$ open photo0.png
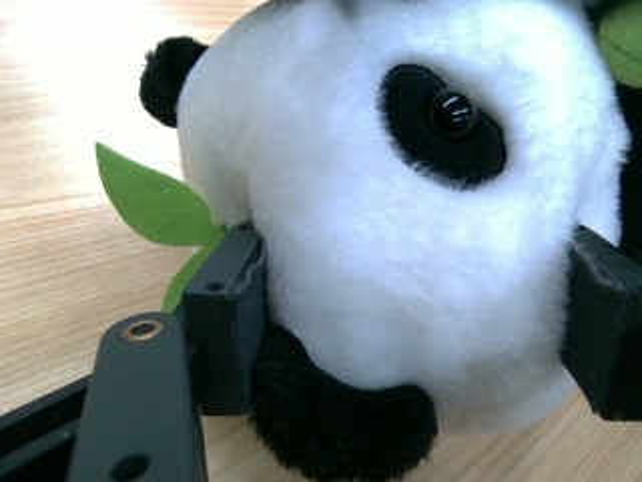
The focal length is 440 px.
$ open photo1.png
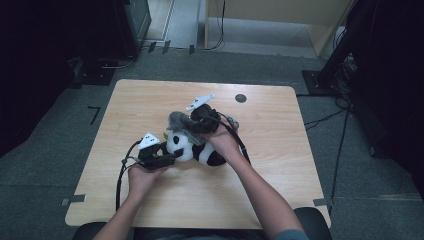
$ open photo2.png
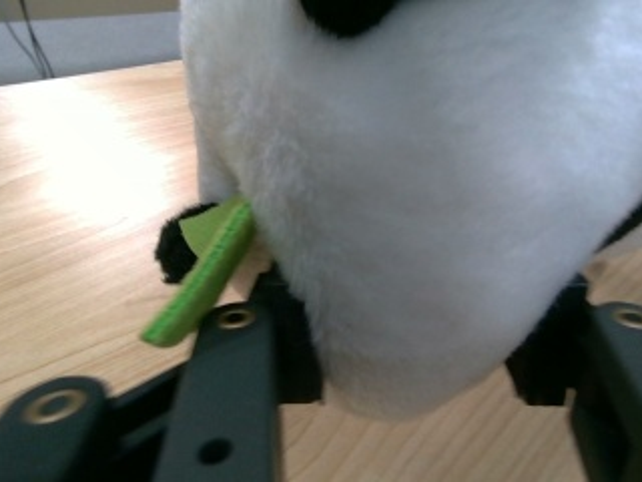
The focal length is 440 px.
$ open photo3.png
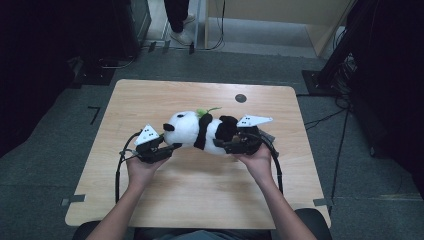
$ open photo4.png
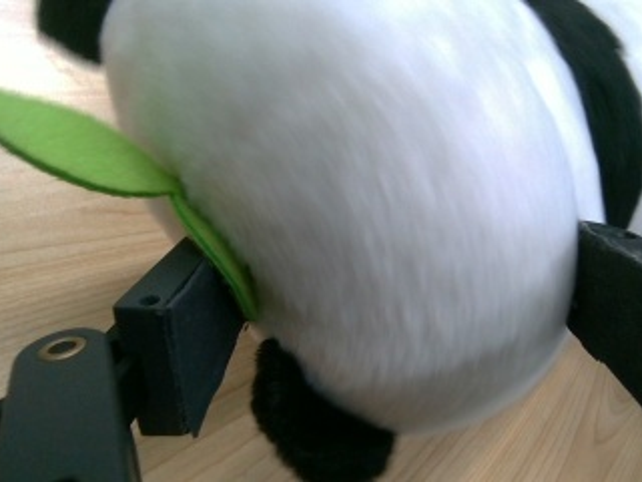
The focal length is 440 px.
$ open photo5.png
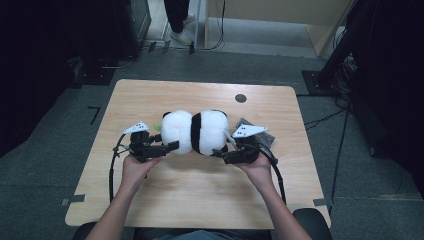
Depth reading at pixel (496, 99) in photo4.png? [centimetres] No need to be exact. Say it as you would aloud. seven centimetres
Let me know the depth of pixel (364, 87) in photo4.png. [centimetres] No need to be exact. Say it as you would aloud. seven centimetres
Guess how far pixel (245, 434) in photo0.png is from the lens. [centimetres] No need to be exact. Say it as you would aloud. twelve centimetres
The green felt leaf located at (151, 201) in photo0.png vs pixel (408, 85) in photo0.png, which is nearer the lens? pixel (408, 85) in photo0.png
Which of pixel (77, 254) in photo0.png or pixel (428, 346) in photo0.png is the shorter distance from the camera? pixel (428, 346) in photo0.png
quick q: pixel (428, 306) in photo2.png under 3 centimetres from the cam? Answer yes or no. no
